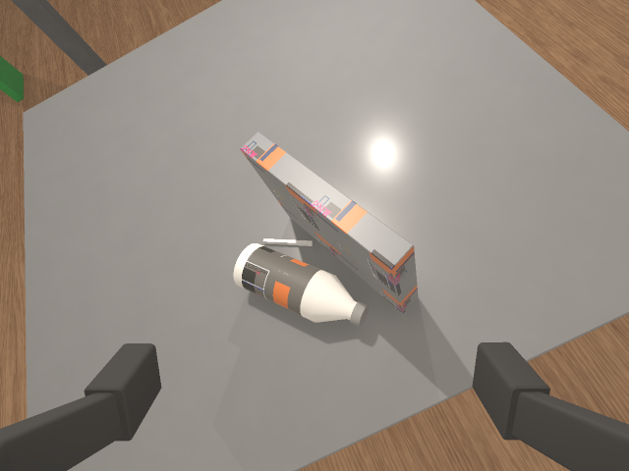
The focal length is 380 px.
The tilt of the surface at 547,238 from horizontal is 0 degrees.
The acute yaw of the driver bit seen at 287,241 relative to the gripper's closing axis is 9 degrees.
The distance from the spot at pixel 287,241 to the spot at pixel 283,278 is 0.104 meters.
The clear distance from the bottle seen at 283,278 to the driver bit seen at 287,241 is 0.023 meters.
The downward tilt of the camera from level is 61 degrees.
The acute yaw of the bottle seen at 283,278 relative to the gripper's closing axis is 27 degrees.
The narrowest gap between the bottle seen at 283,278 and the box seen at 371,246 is 0.025 meters.
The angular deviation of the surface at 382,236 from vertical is 90 degrees.
